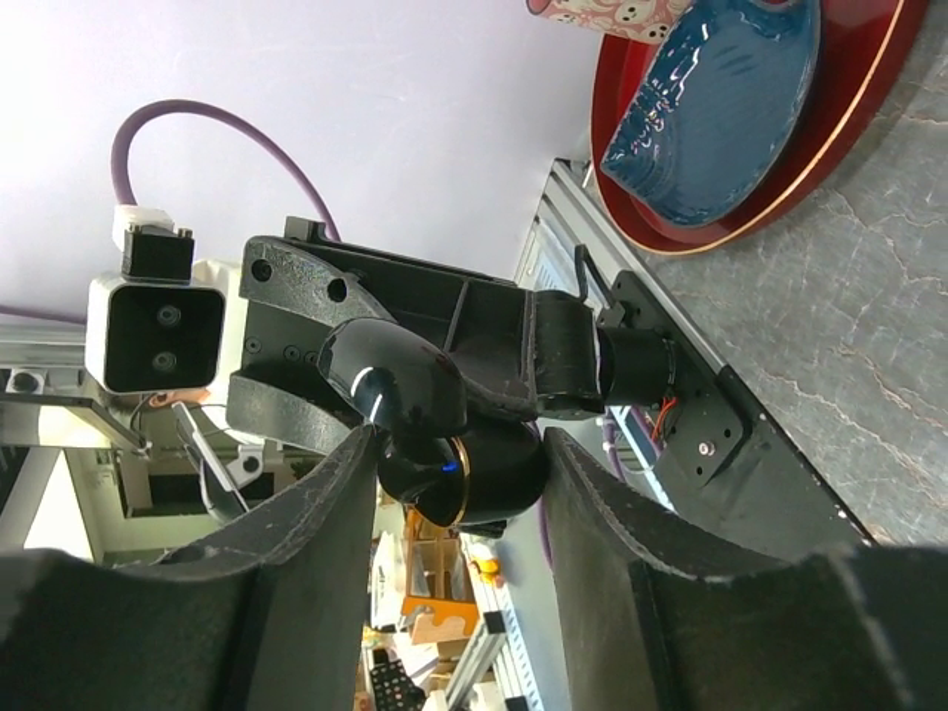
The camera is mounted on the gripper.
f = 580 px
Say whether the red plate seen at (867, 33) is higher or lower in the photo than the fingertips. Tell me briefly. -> In the photo, the red plate seen at (867, 33) appears higher than the fingertips.
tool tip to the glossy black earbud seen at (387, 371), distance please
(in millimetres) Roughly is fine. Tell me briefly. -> About 40 millimetres.
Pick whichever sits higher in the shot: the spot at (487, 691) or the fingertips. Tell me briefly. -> In the shot, the fingertips appear higher than the spot at (487, 691).
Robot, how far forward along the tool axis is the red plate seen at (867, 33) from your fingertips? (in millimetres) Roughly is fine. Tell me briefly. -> Something like 257 millimetres.
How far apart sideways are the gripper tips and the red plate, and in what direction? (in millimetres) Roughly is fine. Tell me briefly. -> About 221 millimetres right.
